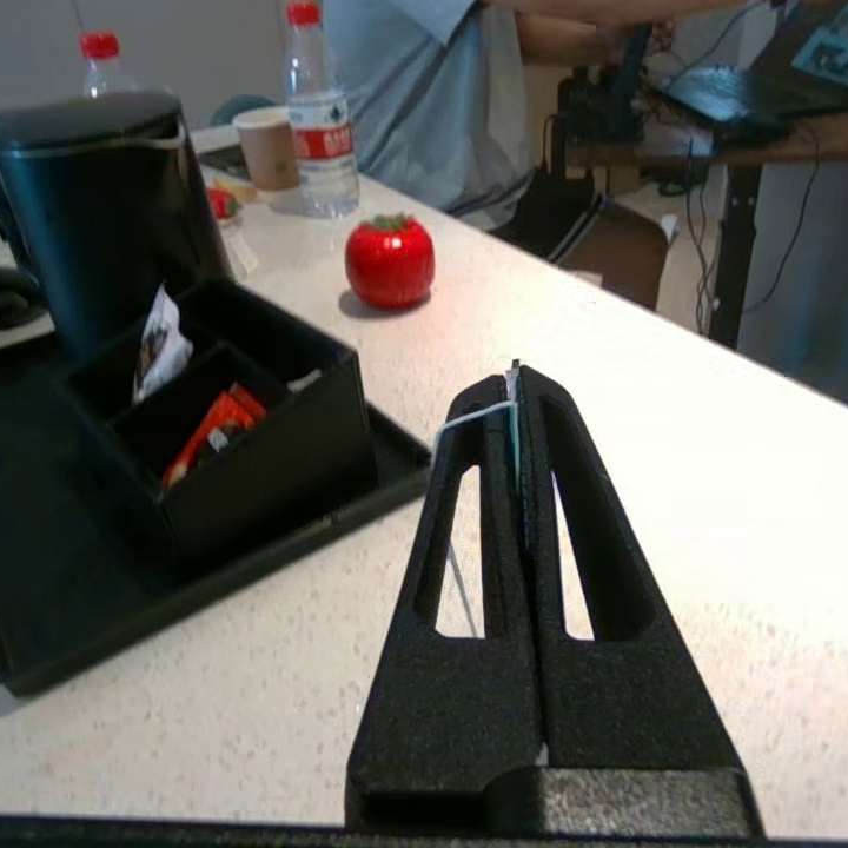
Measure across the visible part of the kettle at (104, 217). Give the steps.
Actual span ≈ 15.1 cm
Opposite edges: (68, 102), (137, 323)
Apparent span = √((137 - 68)² + (323 - 102)²) = 232 px
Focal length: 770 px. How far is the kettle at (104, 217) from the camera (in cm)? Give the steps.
Depth = focal length × actual span / apparent span = 770 × 15.1 / 232 = 50.1 cm
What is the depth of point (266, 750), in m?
0.317
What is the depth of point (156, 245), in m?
0.490
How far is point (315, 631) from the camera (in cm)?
36.7
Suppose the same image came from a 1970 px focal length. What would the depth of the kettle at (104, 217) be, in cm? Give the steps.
Depth = focal length × actual span / apparent span = 1970 × 15.1 / 232 = 128.2 cm
